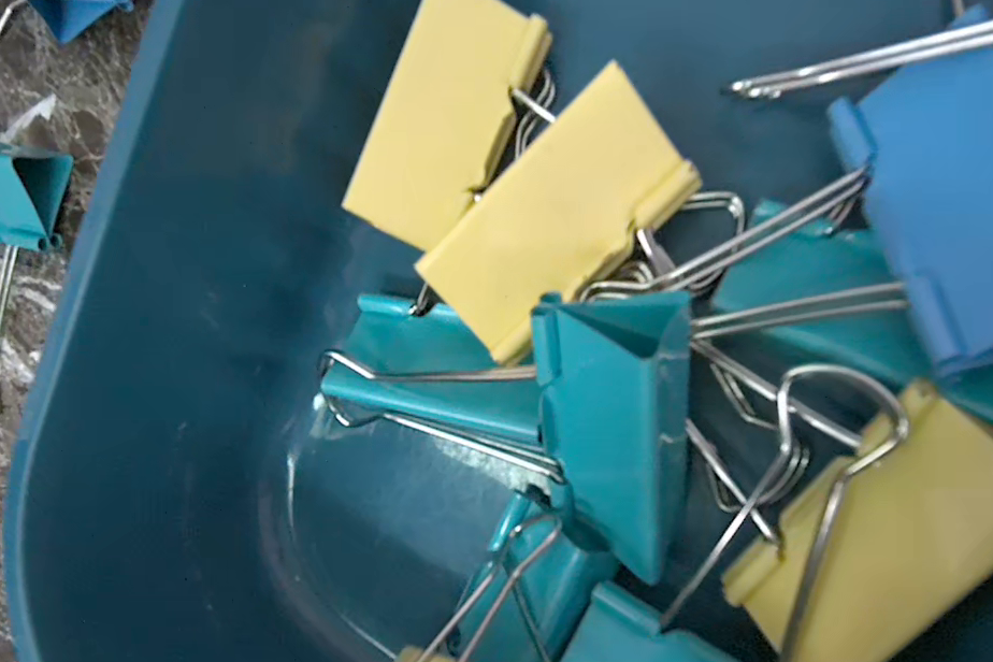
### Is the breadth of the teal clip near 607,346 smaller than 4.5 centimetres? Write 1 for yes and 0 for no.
1

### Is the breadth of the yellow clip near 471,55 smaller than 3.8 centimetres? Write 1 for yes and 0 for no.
1

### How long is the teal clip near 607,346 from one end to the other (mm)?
46 millimetres

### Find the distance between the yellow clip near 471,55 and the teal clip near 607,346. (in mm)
70 millimetres

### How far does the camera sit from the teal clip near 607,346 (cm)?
12.0 centimetres

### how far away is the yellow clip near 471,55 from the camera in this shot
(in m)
0.150 metres

